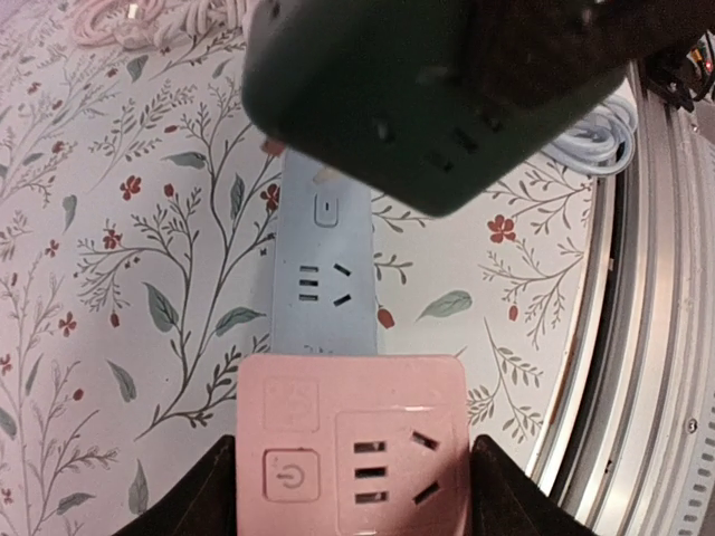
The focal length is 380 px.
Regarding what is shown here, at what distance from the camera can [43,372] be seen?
0.549 feet

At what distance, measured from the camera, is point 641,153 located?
0.237 meters

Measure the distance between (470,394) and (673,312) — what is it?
0.161 metres

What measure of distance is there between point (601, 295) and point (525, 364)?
76mm

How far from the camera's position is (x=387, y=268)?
0.648 feet

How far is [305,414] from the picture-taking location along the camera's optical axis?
0.083 meters

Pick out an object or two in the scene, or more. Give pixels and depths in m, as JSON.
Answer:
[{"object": "pink cube", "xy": [369, 441], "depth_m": 0.083}, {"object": "blue strip", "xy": [324, 268], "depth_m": 0.164}]

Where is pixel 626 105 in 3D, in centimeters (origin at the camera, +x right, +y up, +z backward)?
(19.4, 11.2, -20.8)

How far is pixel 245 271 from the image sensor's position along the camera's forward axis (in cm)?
19.4

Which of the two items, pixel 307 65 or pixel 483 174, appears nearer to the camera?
pixel 307 65

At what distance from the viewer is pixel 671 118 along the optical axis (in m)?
0.257

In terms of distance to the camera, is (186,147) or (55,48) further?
(55,48)

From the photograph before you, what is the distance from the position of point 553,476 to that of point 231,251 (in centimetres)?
21.6

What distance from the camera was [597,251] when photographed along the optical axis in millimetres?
209

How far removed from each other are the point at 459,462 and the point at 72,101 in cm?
35.1

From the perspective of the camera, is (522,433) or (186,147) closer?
(522,433)

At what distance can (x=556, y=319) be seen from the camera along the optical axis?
0.191 meters

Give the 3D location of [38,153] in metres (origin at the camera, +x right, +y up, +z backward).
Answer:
(-0.245, 0.085, -0.217)
